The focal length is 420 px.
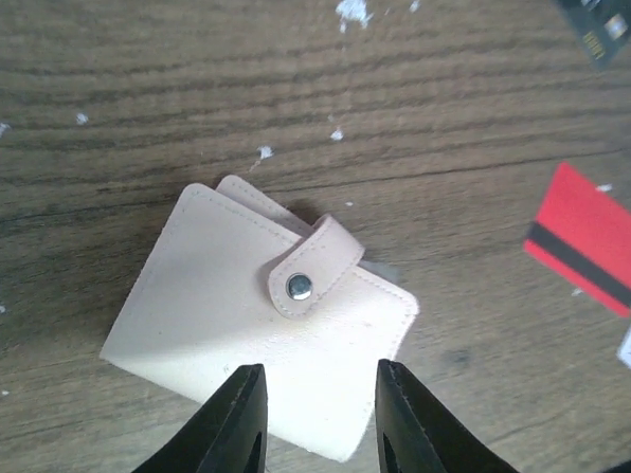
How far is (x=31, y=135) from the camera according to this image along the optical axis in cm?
14.8

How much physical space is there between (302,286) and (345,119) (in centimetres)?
7.8

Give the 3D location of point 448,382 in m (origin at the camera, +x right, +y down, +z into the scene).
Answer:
(0.064, 0.071, 0.199)

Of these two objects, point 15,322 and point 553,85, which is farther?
point 553,85

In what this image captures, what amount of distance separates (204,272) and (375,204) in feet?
0.269

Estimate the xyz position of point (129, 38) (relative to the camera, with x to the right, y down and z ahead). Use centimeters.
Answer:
(-7.1, -7.5, 15.7)

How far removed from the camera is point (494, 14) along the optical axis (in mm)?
206

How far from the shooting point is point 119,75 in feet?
0.511

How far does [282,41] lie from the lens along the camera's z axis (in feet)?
0.571

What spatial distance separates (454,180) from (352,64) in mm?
73

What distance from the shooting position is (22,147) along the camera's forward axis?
147 millimetres

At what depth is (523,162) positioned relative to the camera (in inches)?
8.32

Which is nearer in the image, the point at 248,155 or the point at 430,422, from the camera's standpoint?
the point at 430,422

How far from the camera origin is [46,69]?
5.86 inches

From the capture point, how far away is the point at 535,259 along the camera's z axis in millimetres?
214

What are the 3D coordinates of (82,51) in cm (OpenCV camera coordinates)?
(-8.6, -6.8, 15.2)

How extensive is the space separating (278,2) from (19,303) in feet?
0.505

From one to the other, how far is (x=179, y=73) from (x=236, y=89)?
23 millimetres

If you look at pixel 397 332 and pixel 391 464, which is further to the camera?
pixel 397 332

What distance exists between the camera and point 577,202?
0.729 ft

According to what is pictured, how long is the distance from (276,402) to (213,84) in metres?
0.127

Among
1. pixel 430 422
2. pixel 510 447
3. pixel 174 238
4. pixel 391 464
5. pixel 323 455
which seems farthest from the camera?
pixel 510 447

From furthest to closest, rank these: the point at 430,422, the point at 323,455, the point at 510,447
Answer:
the point at 510,447 → the point at 323,455 → the point at 430,422
